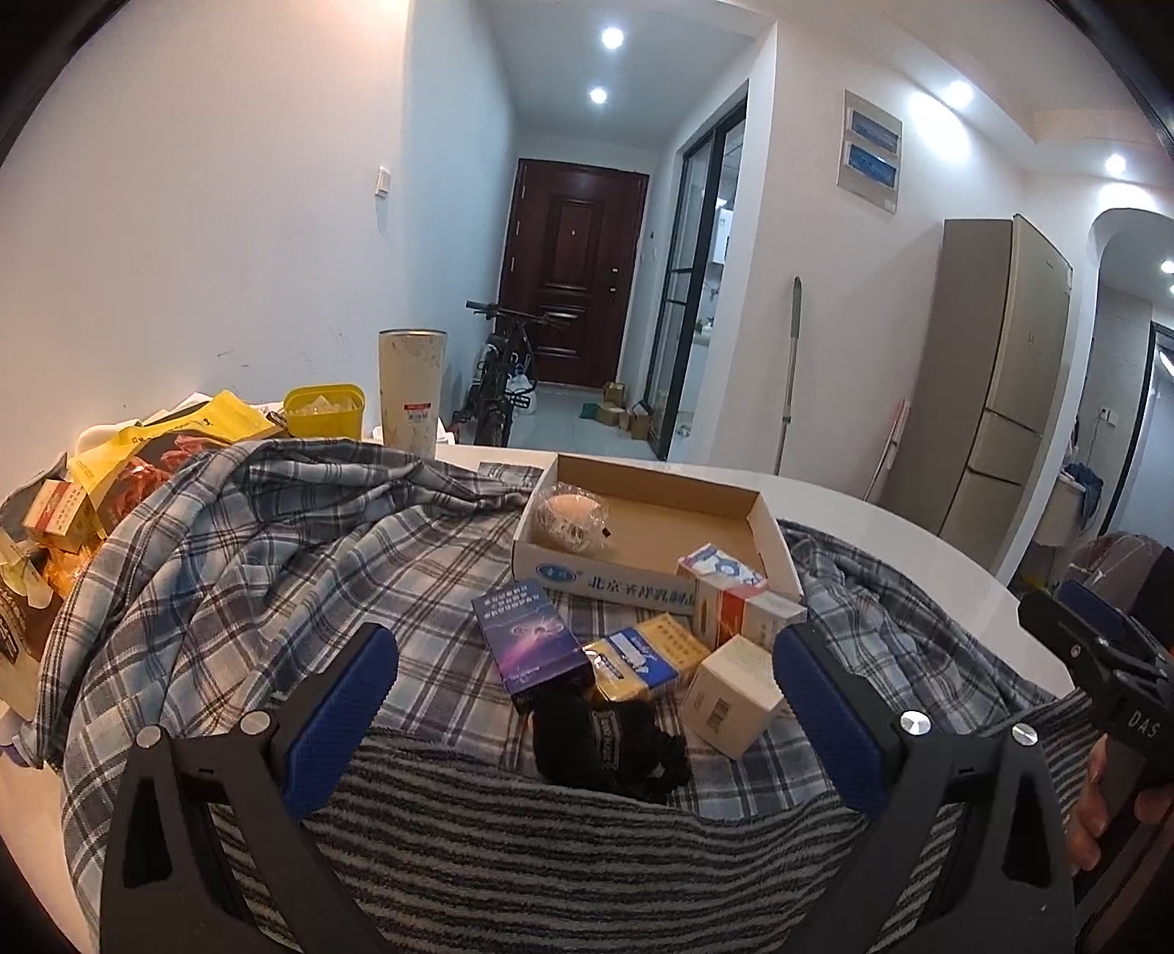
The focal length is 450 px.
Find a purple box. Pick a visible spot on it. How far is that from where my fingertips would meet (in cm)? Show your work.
Where the fingertips would meet: at (585, 613), depth ~ 13.1 cm
Purple box: at (529, 639), depth ~ 26.6 cm
Ahead = object depth - fingertip depth = 26.6 - 13.1 = 13.5 cm
Right of the fingertips ~ -3.5 cm
Down from the fingertips ~ 5.4 cm
Straight-line distance = sqrt(ahead**2 + right**2 + down**2) = sqrt(13.5**2 + (-3.5)**2 + 5.4**2) = 15.0 cm
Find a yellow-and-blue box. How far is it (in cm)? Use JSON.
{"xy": [646, 661], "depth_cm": 27.4}
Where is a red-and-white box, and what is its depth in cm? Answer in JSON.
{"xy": [742, 610], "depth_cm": 27.3}
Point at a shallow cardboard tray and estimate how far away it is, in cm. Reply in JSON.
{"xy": [764, 529], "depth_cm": 45.1}
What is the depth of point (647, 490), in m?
0.51
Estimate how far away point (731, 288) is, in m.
1.60
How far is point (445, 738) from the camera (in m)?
0.22
